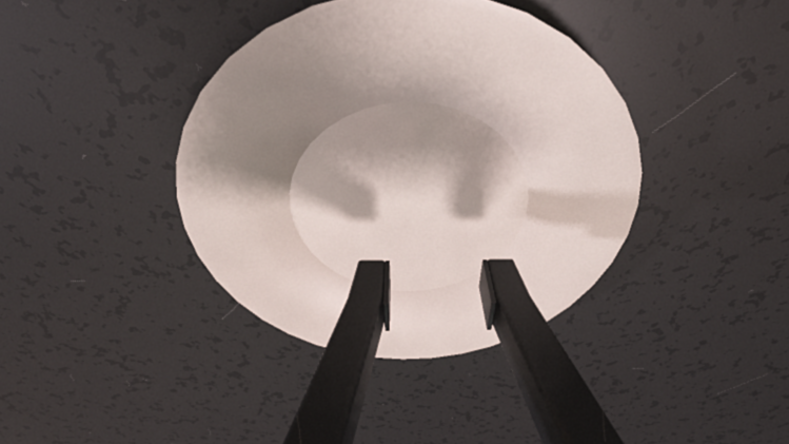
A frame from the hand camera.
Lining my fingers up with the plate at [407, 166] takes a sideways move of 0.4 in to the left.
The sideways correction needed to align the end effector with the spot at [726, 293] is 5.4 in to the right.
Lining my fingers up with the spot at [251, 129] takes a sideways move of 2.2 in to the left.
